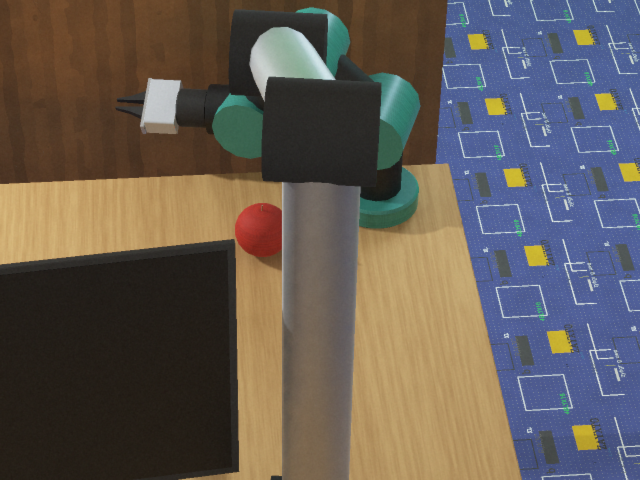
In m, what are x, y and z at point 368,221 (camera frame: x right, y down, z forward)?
(0.074, -0.028, 2.859)

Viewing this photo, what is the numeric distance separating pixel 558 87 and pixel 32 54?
192.7 centimetres

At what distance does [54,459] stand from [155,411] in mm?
137

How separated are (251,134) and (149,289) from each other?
0.826 metres

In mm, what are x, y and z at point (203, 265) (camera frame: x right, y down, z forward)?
(-128, 28, 2064)

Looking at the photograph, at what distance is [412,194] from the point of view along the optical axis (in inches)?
113.42

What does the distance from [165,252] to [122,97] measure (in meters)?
0.934

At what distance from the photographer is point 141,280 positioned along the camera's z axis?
2.062 metres

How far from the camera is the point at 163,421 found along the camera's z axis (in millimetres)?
2214

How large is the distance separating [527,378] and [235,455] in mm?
1653

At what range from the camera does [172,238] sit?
284.7 cm

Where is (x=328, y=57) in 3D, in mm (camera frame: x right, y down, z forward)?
(12, -265, 2723)

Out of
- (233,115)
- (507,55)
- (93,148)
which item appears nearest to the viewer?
(233,115)

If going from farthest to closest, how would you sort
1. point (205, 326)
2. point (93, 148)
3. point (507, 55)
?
1. point (507, 55)
2. point (93, 148)
3. point (205, 326)

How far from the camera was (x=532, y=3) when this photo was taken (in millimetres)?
4876

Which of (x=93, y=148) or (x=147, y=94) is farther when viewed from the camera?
(x=93, y=148)

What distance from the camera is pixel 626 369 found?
3.868 metres

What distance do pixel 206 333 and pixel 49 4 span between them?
968 millimetres

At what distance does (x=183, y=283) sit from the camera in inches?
81.74

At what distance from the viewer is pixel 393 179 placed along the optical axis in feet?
9.354

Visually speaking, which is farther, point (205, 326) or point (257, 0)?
point (257, 0)

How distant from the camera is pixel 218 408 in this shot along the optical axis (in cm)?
221.7

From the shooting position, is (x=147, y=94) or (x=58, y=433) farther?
(x=147, y=94)
